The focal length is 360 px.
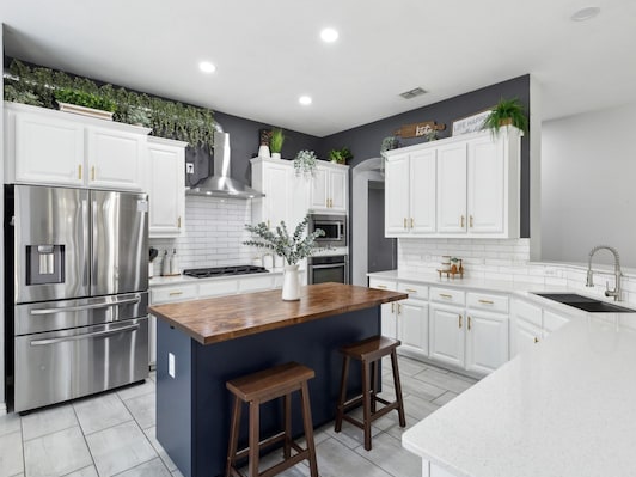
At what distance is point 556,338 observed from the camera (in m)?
1.65

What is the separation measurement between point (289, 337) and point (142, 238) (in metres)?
1.90

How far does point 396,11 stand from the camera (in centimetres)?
257

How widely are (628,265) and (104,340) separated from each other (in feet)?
19.1

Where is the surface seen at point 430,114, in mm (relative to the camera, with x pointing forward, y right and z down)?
(4378, 1428, -1563)

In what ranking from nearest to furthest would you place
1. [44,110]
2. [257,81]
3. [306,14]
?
[306,14] → [44,110] → [257,81]

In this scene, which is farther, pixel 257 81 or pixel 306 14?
pixel 257 81

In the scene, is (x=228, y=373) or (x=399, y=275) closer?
(x=228, y=373)

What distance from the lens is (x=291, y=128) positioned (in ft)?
18.3

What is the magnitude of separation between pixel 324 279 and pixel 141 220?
277cm

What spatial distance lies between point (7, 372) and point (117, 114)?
2604 mm

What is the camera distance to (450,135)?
4.16m

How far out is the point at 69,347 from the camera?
3099 millimetres

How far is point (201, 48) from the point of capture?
3.19 metres

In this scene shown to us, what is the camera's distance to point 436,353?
3.68 meters

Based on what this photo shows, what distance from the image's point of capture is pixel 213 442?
2.09 metres

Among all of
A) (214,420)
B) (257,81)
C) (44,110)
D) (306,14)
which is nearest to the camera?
(214,420)

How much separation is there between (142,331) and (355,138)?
12.7 ft

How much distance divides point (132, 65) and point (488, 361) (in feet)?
14.5

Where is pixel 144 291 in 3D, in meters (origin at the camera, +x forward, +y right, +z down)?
(3.48, -1.62, 0.49)

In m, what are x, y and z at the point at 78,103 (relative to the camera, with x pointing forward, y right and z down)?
(3.36, -2.14, -1.22)

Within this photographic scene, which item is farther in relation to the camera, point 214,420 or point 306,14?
point 306,14

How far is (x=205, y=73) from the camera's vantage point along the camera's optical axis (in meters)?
3.68
